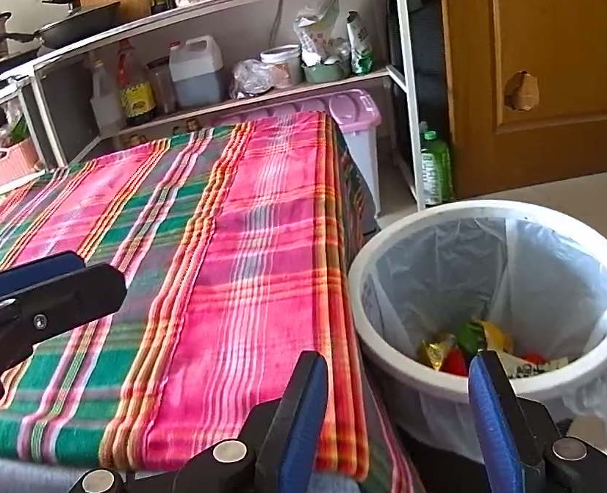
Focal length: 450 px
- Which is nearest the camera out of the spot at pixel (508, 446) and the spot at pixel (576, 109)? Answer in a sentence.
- The spot at pixel (508, 446) is nearer the lens.
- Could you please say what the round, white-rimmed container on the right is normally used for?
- Collecting rubbish
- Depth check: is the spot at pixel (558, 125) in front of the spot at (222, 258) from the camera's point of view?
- nope
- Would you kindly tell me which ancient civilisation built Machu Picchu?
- The Inca
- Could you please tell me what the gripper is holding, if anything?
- Nothing
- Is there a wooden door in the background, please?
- Yes, there is
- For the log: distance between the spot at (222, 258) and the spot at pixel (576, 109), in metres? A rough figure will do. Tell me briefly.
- Looks like 1.3 metres.
